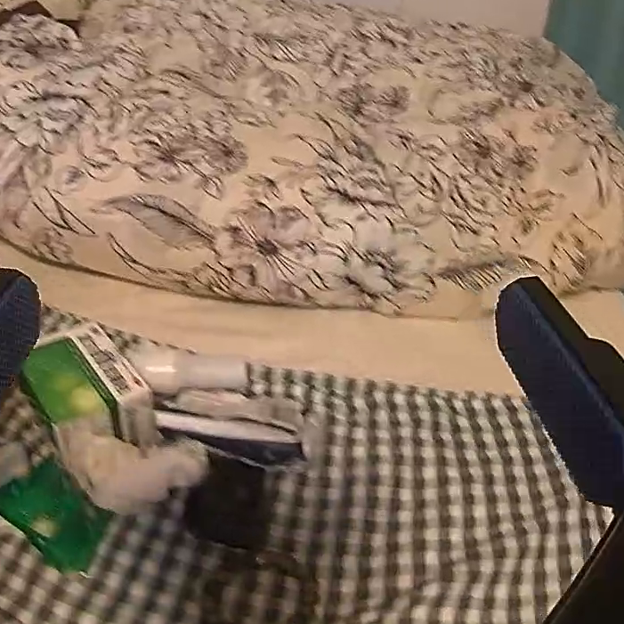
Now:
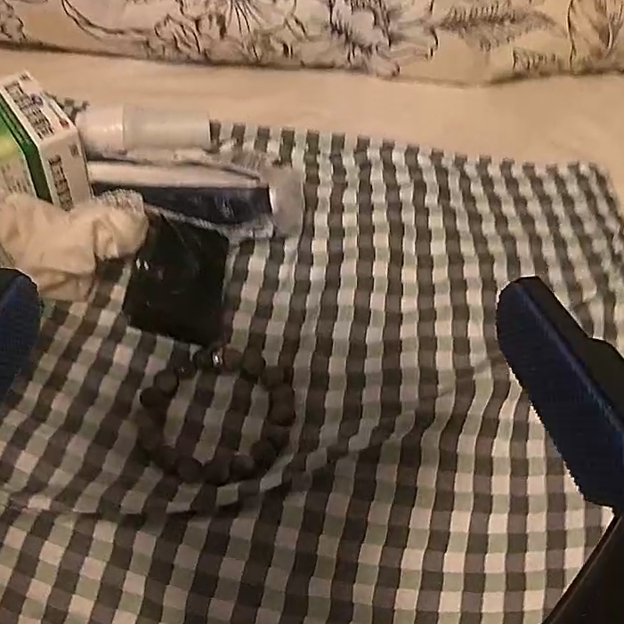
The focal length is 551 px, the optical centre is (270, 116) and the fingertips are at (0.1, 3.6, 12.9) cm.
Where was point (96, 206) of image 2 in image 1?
[169, 452]
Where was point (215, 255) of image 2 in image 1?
[256, 480]
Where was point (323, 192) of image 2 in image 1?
[339, 430]
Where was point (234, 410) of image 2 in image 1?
[272, 595]
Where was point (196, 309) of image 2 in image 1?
[241, 521]
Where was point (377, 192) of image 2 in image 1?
[383, 429]
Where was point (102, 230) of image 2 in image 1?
[176, 472]
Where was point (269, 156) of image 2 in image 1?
[296, 402]
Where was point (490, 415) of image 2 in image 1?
[466, 594]
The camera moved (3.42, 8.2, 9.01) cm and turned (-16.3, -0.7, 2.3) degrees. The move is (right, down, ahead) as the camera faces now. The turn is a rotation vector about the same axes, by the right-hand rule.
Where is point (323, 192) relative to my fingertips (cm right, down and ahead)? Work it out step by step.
Same point in image 1: (339, 430)
Lens distortion: too large to triangulate
Depth by eye ≈ 35.8 cm
Right of the camera = (x − centre x) × depth / focal length = (323 − 270) × 35.8 / 551 = 3.4 cm
Down from the camera = (y − centre y) × depth / focal length = (192 − 116) × 35.8 / 551 = 4.9 cm
Offset = (right, down, depth) − fingertips = (3.4, 4.9, 35.8) − (0.1, 3.6, 12.9) = (3.3, 1.3, 22.9) cm
Is that point where the fingertips would close? no
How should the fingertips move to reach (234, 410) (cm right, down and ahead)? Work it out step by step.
Same point in image 1: (272, 595)
Lens distortion: too large to triangulate
Depth by eye ≈ 24.2 cm
Right of the camera ≈ -1.8 cm
Down from the camera ≈ 14.4 cm
Offset = (right, down, depth) − fingertips = (-1.8, 14.4, 24.2) − (0.1, 3.6, 12.9) = (-1.9, 10.8, 11.3) cm
Is that point where the fingertips would close? no
